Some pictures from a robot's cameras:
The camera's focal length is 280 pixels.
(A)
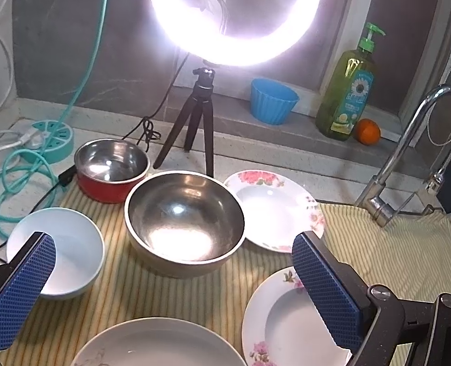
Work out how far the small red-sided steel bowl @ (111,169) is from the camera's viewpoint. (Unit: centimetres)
40

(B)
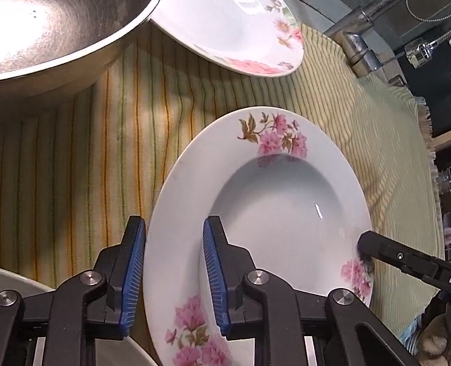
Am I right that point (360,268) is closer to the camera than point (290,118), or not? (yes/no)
No.

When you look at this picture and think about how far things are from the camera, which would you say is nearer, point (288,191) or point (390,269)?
point (288,191)

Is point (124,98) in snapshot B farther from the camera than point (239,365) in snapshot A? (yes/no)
No.

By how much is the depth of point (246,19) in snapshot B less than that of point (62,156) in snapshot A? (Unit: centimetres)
23

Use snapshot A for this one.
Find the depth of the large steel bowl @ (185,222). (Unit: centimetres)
36

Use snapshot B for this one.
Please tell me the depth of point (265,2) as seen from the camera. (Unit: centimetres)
23

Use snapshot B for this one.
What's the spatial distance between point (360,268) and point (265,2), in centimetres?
25

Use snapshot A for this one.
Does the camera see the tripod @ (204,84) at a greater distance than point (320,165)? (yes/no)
No.

